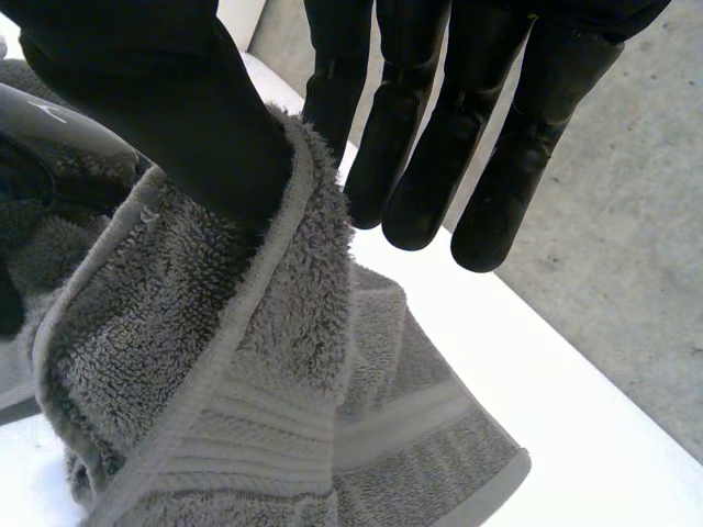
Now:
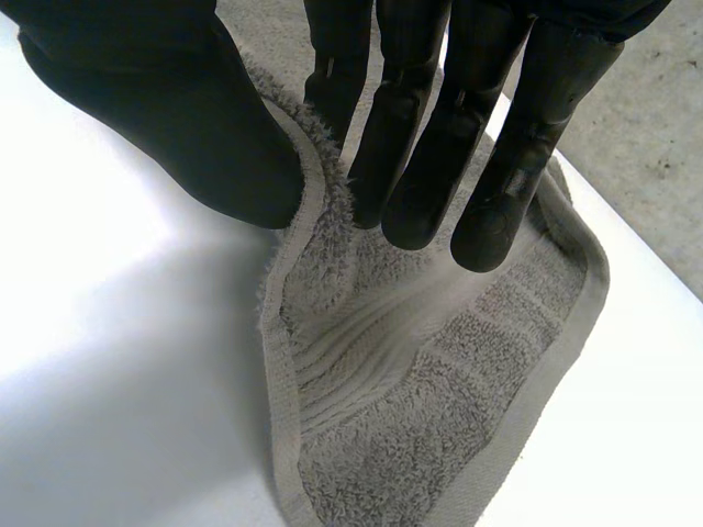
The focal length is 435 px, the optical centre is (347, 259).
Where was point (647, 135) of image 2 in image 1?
[535, 236]
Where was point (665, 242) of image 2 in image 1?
[566, 324]
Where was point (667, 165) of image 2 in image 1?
[555, 259]
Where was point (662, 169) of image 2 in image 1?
[552, 263]
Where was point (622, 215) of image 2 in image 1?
[528, 303]
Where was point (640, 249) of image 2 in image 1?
[546, 333]
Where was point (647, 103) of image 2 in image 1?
[530, 210]
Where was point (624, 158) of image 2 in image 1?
[522, 255]
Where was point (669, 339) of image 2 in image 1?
[571, 417]
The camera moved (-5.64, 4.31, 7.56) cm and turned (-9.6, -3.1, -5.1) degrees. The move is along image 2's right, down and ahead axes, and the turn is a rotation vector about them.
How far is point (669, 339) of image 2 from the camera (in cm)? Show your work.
Same point in image 1: (571, 417)
Lens distortion: small
With the camera's turn undone = (571, 417) rotated by (9.6, 3.1, 5.1) degrees = (578, 361)
Shift in x = 578 − 669 = -91 px
Pixels from centre = 578 − 347 = 231 px
Depth = (focal length × move right − pixels from centre × move ahead) / shift = (435 × (-5.64) − 231 × 7.56) / (-91) = (-2453.4 − 1746.36) / (-91) = -4199.76 / (-91) = 46.2 cm
